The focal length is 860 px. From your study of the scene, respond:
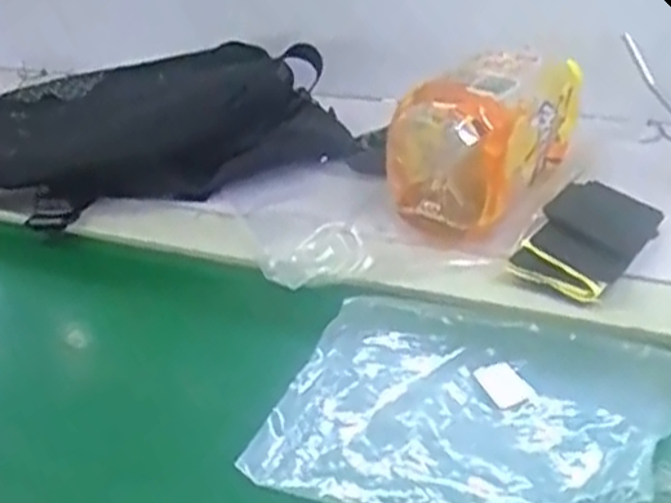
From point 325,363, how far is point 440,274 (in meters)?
0.101

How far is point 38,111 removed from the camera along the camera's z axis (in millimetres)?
505

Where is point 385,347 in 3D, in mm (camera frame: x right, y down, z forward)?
(28, 55, 493)

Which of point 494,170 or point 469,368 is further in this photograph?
point 494,170

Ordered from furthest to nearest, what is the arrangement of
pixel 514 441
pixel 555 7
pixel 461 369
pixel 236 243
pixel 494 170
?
pixel 555 7 → pixel 236 243 → pixel 494 170 → pixel 461 369 → pixel 514 441

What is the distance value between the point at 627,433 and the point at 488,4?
0.557 metres

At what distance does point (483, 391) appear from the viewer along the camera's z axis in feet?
1.503

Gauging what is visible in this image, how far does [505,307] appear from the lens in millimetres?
517

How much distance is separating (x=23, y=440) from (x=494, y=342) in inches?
16.30

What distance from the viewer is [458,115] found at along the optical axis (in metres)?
0.531

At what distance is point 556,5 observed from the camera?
2.950ft

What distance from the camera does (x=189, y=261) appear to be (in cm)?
56.7

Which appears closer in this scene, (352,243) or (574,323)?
(574,323)

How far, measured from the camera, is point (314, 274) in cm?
54.5

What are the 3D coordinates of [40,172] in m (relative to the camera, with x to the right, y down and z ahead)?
(-0.210, -0.056, 0.605)

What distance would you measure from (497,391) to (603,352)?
2.54 inches

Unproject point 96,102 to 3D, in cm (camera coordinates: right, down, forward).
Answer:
(-15.0, -9.3, 53.4)

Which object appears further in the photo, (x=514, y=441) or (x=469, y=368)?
(x=469, y=368)

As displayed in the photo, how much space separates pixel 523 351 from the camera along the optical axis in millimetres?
479

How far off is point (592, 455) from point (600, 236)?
0.184m

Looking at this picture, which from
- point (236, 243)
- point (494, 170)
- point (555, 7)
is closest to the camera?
point (494, 170)

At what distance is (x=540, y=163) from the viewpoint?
1.997 ft

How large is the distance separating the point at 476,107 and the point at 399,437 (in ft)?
0.702
